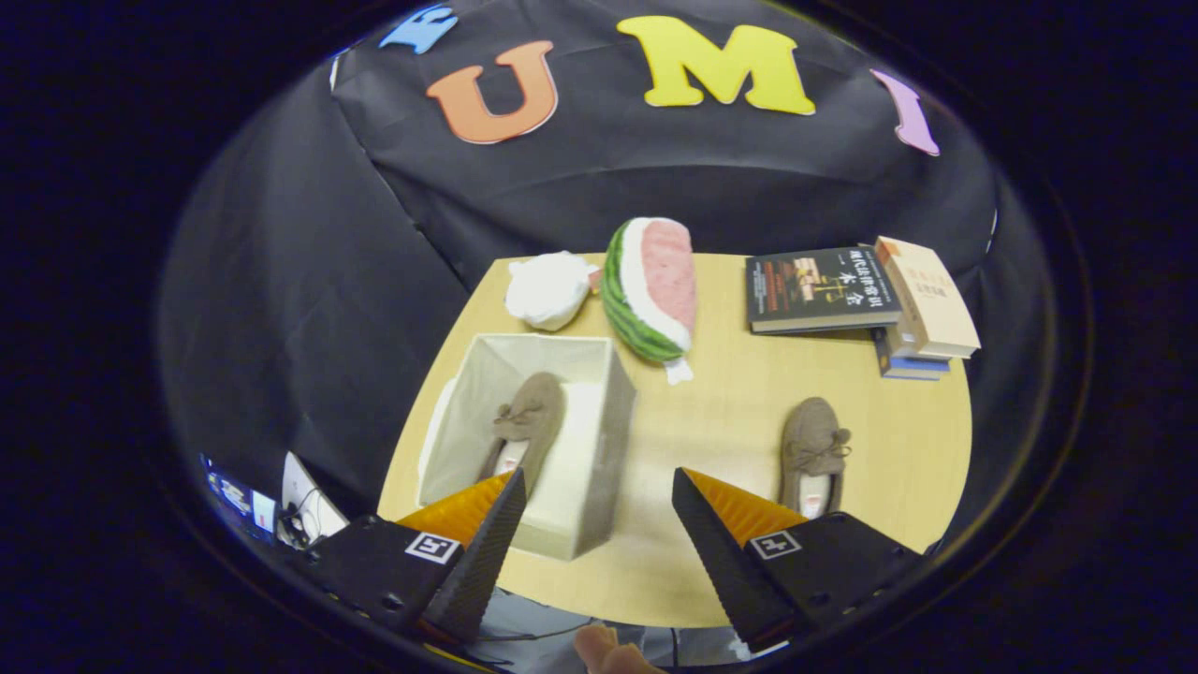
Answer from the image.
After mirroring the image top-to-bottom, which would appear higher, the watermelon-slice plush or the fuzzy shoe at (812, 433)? The fuzzy shoe.
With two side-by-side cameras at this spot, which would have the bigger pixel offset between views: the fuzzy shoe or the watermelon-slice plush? The fuzzy shoe.
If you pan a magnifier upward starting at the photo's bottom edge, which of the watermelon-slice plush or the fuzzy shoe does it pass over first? The fuzzy shoe.
